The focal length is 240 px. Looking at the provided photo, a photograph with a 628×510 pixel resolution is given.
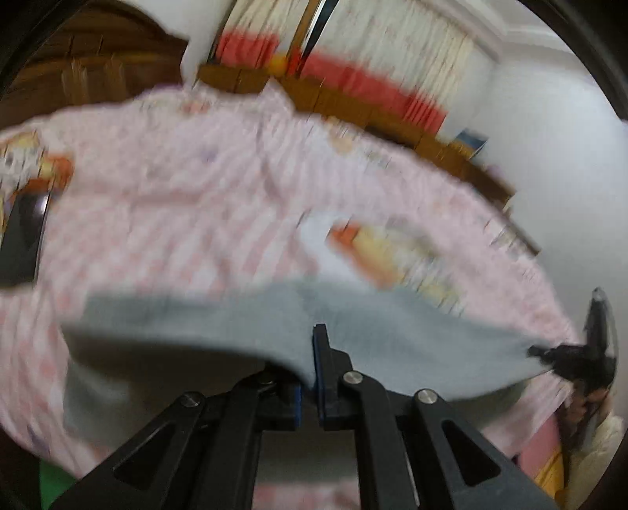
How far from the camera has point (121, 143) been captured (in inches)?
13.41

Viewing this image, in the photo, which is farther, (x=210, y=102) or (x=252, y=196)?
(x=210, y=102)

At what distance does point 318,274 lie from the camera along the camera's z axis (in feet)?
0.946

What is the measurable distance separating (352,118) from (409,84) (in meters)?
0.925

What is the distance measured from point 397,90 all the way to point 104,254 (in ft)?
9.399

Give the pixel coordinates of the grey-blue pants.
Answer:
(220,318)

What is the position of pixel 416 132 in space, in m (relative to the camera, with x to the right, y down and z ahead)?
(1.160, -1.400, 1.998)

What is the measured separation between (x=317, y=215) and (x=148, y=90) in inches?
47.60

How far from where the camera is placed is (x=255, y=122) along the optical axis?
70.8 cm

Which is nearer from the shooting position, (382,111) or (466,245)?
(466,245)

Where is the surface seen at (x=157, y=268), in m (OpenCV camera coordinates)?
(-0.153, 0.000, 0.218)

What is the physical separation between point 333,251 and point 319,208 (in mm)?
131

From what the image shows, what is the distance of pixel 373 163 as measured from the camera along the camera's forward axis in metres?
0.736

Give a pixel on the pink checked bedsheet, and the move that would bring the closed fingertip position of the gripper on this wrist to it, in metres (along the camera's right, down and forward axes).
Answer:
(177, 204), offset (-0.196, -0.132, 0.196)

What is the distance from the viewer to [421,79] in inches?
71.42

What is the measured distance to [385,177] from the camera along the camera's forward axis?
667mm

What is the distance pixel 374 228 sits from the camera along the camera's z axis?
1.488ft

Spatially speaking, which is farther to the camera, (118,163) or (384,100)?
(384,100)

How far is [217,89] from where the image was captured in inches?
64.23
